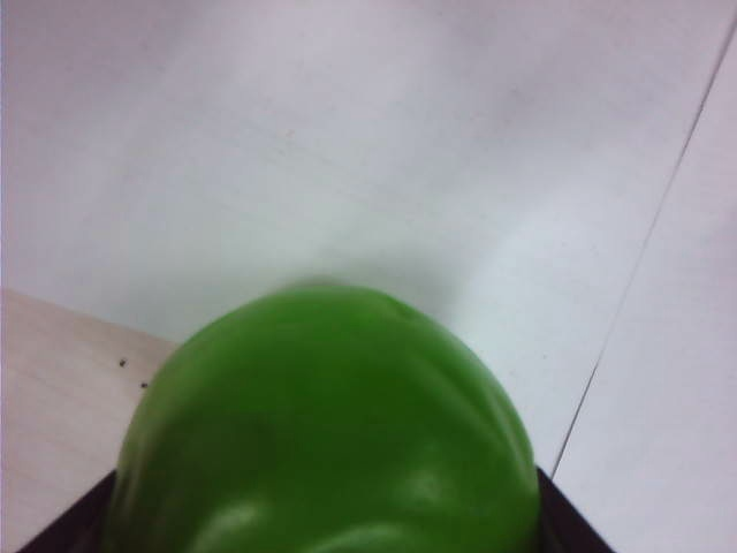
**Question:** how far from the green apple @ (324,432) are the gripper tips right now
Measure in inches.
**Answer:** 1.0 inches

